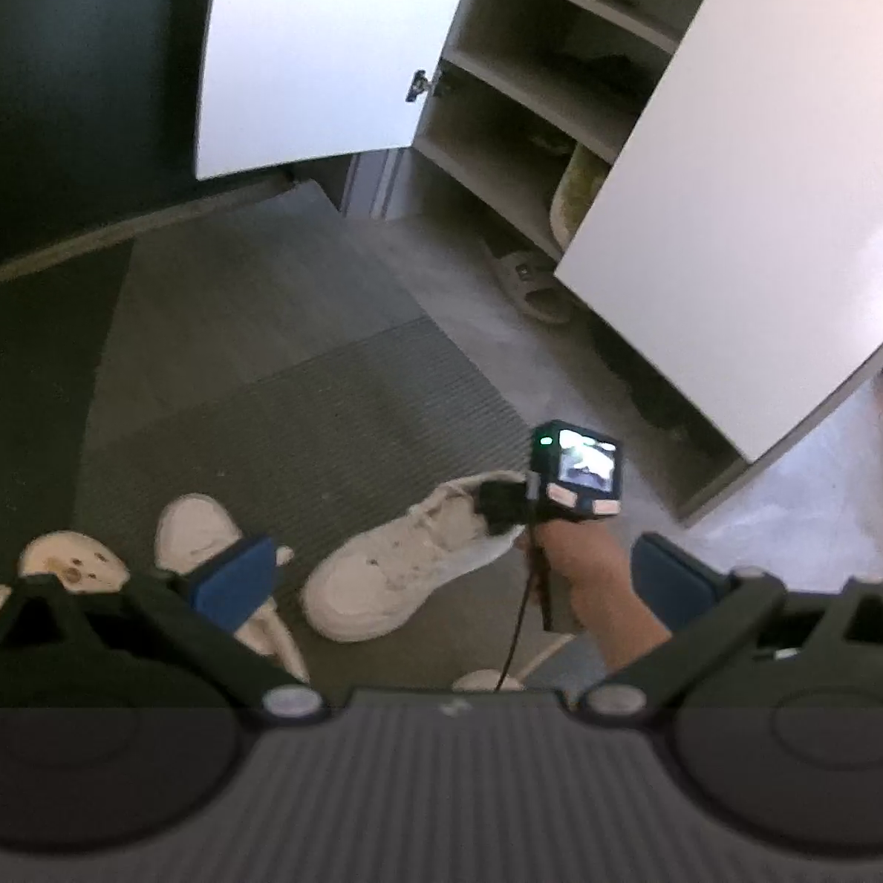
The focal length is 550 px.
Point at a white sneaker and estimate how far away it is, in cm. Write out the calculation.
Location: (382, 575)
Opposite edges: (395, 519), (441, 586)
Apparent size = √((441 - 395)² + (586 - 519)²) = 81 px
Actual size ≈ 8.5 cm
Depth = focal length × actual size / apparent size = 550 × 8.5 / 81 = 57.7 cm
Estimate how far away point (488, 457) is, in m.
0.758
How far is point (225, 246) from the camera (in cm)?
84.2
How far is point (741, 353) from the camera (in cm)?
61.6
